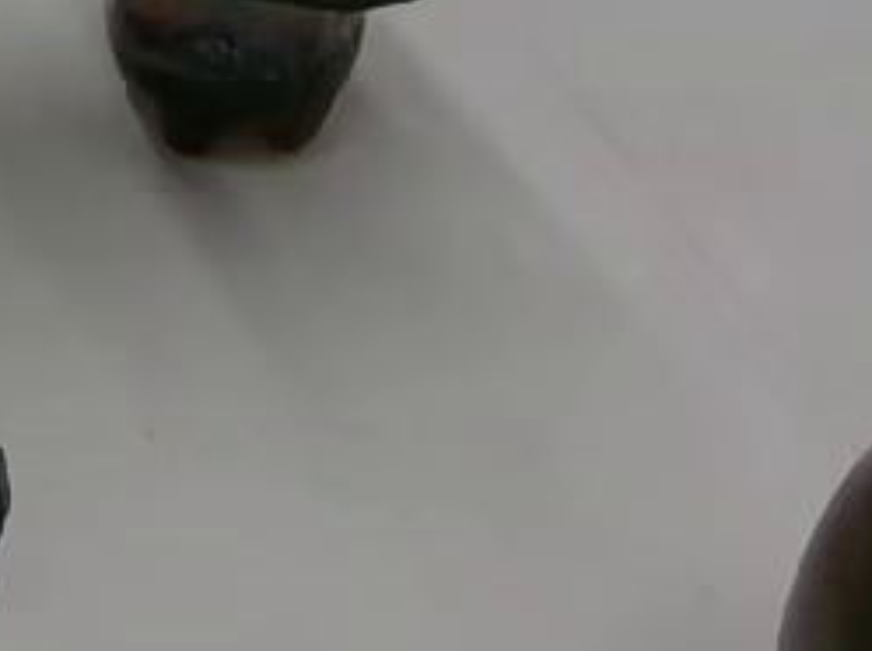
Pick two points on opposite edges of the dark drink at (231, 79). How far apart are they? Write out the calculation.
Real size: about 5.6 cm
Edge pixels: (117, 62), (339, 95)
Apparent size = sqrt((339 - 117)^2 + (95 - 62)^2) = 224 px
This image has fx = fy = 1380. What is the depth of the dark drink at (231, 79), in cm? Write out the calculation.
Distance = focal length * real size / apparent size = 1380 * 5.6 / 224 = 34.5 cm
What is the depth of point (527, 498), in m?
0.307
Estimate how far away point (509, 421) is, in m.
0.320
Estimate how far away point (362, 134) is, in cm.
36.9
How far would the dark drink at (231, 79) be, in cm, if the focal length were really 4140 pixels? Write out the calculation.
Distance = focal length * real size / apparent size = 4140 * 5.6 / 224 = 103.5 cm
